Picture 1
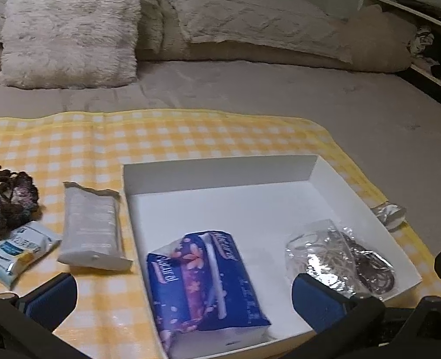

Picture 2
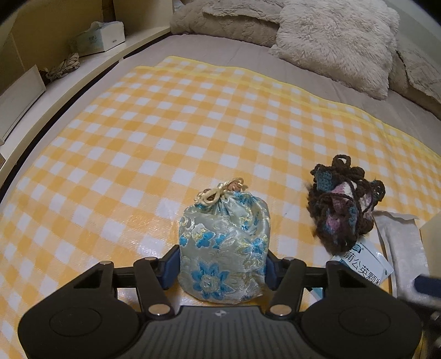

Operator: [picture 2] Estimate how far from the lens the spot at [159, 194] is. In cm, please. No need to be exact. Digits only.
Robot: 19
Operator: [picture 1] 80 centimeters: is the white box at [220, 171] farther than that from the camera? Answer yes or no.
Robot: No.
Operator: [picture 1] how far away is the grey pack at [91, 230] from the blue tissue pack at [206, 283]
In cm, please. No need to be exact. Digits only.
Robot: 15
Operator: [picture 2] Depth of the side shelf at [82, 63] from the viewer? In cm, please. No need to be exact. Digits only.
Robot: 34
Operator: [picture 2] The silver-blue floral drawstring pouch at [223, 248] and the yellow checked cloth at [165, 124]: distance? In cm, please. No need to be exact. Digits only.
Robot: 19
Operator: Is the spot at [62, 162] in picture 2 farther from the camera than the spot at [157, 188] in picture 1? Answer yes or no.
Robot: No.
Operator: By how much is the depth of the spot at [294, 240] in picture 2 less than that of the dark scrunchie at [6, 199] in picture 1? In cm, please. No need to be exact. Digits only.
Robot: 15
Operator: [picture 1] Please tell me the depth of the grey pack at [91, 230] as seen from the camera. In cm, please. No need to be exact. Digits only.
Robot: 34
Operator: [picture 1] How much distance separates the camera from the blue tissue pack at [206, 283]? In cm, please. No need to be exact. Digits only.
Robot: 27
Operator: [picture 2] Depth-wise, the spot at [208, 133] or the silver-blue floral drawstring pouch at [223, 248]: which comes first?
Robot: silver-blue floral drawstring pouch at [223, 248]
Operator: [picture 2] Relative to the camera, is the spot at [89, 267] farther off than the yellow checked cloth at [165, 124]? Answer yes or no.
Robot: No.
